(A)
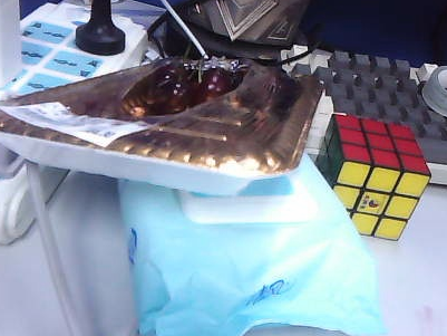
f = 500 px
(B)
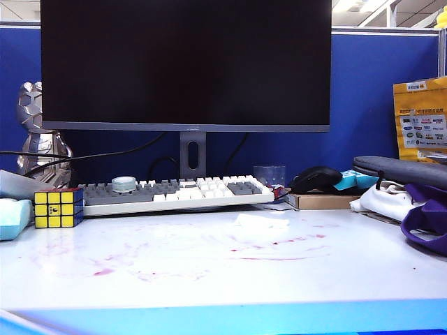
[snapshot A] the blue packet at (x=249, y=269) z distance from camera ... 23.1 centimetres
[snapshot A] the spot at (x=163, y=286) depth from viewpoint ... 21.9 centimetres
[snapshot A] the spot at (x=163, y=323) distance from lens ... 21.6 centimetres
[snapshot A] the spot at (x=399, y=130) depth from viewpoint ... 34.4 centimetres
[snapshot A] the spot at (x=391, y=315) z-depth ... 28.7 centimetres
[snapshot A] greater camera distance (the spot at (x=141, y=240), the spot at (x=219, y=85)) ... The spot at (x=219, y=85)
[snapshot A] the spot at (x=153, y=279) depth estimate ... 22.3 centimetres
